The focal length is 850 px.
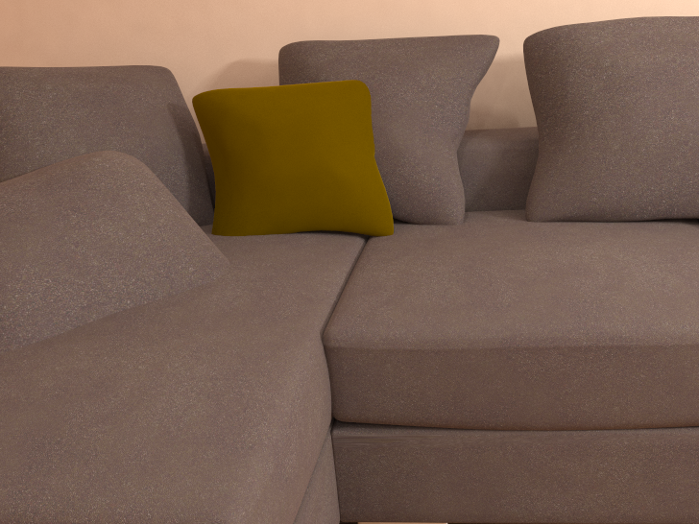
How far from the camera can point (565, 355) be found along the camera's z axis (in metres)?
1.81

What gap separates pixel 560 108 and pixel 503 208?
40 centimetres

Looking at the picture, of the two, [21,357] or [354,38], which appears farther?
[354,38]

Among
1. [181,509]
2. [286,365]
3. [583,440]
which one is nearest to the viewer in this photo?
[181,509]

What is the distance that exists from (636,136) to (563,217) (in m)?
0.31

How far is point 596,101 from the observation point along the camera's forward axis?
241 centimetres

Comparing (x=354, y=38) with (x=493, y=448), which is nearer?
(x=493, y=448)

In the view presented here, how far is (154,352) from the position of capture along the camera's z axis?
1.79m

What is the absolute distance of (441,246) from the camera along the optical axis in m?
2.34

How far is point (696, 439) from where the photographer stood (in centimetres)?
183

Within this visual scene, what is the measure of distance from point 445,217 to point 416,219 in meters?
0.09

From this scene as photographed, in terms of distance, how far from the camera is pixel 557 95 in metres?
2.50

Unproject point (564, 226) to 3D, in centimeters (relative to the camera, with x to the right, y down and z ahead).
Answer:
(62, -10, 243)

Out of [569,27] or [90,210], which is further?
[569,27]

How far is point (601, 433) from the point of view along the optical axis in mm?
1869

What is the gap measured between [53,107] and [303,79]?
78 cm

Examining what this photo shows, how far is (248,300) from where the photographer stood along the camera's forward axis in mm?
2058

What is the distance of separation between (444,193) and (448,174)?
64 mm

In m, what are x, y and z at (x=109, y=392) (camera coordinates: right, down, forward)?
(-0.45, 0.25, 1.64)

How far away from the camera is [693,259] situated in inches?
81.7

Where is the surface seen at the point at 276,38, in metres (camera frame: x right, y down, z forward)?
(-0.27, -0.82, 3.14)

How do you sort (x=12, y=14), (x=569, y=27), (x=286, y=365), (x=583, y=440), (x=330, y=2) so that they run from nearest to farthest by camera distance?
(x=286, y=365), (x=583, y=440), (x=569, y=27), (x=330, y=2), (x=12, y=14)

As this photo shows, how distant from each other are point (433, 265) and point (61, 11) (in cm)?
192
